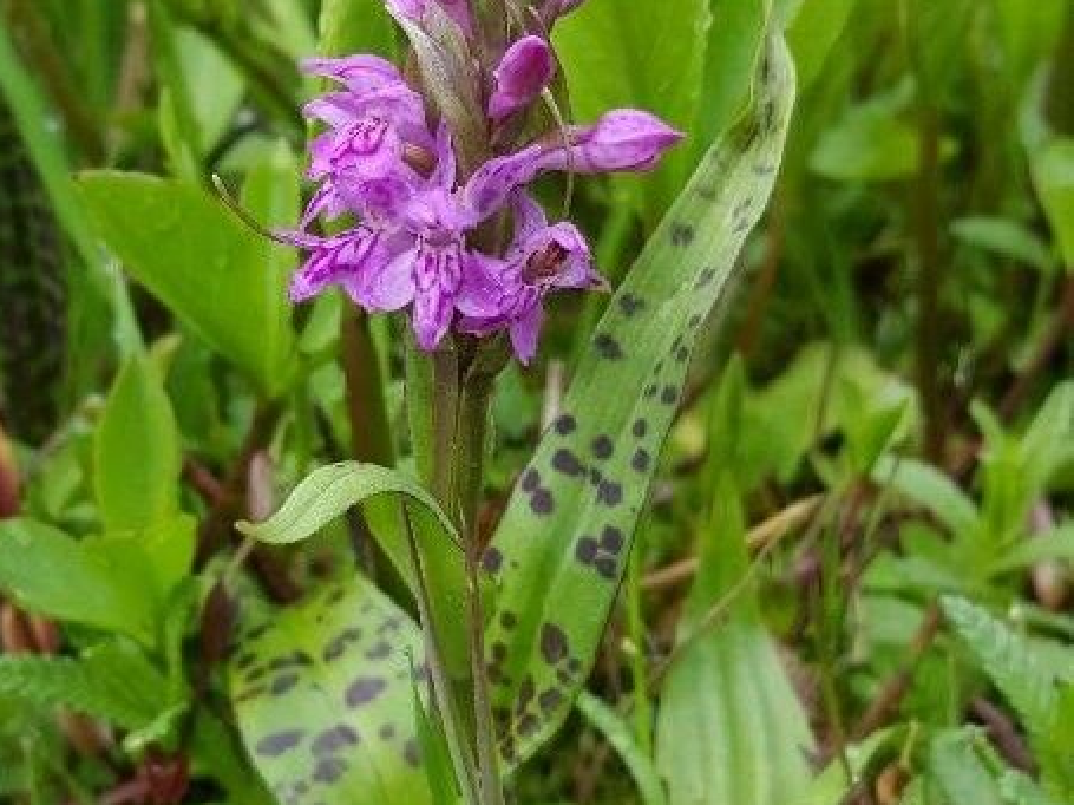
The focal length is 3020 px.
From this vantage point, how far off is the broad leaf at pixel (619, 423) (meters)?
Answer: 0.368 meters
